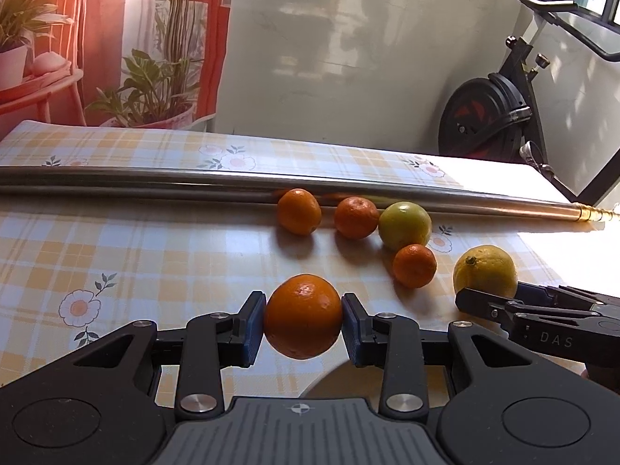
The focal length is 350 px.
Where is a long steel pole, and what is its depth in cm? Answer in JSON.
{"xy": [168, 182], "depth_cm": 28.9}
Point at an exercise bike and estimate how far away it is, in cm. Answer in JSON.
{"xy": [495, 121], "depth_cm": 110.4}
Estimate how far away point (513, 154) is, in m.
1.060
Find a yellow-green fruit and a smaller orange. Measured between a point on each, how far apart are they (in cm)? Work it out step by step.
Yellow-green fruit: pixel (405, 225), depth ≈ 29.2 cm
Smaller orange: pixel (414, 279), depth ≈ 27.1 cm
Gap across the image ≈ 4.3 cm
Depth gap = 29.2 − 27.1 = 2.1 cm
Total distance = √(gap across the image² + depth gap²) = √(4.3² + 2.1²) = 4.8 cm
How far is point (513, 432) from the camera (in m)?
0.046
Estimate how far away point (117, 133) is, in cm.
38.7
